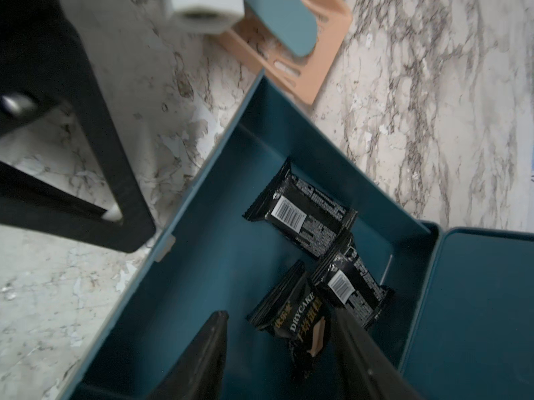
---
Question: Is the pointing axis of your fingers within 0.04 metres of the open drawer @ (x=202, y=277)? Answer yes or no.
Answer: No.

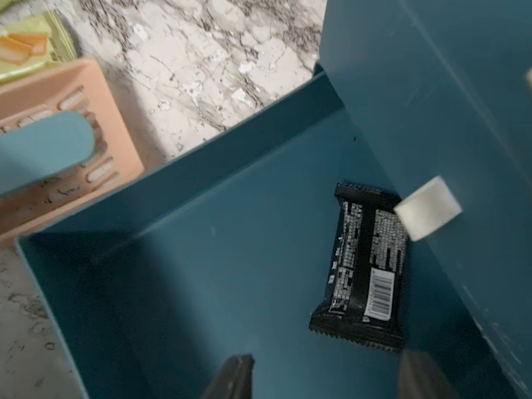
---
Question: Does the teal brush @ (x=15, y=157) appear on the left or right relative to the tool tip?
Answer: left

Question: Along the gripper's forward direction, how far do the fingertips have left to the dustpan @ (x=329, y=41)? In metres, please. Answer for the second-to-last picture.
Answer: 0.149

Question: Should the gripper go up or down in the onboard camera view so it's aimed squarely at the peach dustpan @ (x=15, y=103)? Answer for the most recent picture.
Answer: up

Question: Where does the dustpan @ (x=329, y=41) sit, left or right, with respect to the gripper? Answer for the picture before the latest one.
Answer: right

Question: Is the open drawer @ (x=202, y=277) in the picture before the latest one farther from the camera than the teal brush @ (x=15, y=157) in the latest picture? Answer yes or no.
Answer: No.

